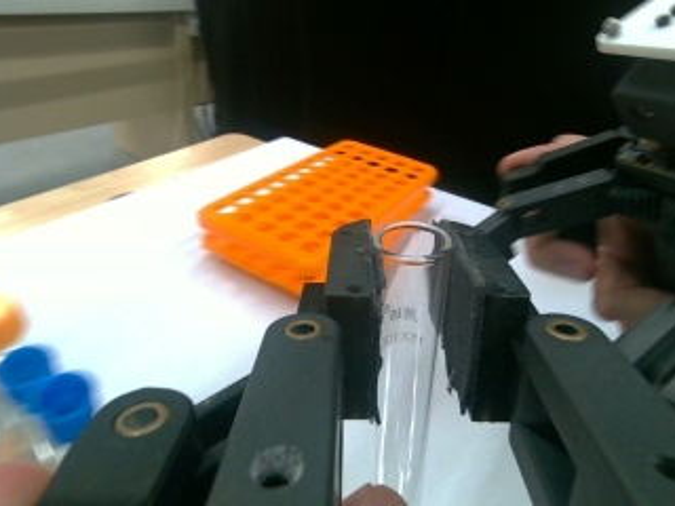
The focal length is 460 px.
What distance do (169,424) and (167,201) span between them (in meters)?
0.47

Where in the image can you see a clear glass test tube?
[408, 348]

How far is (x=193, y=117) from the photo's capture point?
5.984 ft

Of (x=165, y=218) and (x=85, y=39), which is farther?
(x=85, y=39)

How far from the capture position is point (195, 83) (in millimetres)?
1755

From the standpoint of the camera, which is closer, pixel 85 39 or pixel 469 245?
pixel 469 245

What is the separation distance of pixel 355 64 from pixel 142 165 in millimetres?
831

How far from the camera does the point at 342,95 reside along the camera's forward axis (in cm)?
132.9

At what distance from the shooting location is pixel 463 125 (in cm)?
111.3

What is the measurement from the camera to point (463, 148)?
3.718 ft

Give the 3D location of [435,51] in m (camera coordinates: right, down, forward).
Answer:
(0.238, -0.488, 1.095)

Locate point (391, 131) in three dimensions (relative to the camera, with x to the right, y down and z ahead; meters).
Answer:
(0.150, -0.336, 1.261)

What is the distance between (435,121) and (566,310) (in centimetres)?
86.7

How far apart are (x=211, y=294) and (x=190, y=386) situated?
0.308ft

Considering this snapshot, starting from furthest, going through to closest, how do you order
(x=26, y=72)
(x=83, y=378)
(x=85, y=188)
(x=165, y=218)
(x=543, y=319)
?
(x=26, y=72) → (x=85, y=188) → (x=165, y=218) → (x=83, y=378) → (x=543, y=319)

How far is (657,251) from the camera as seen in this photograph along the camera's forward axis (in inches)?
8.09

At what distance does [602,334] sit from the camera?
7.1 cm

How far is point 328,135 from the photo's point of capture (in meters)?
1.42
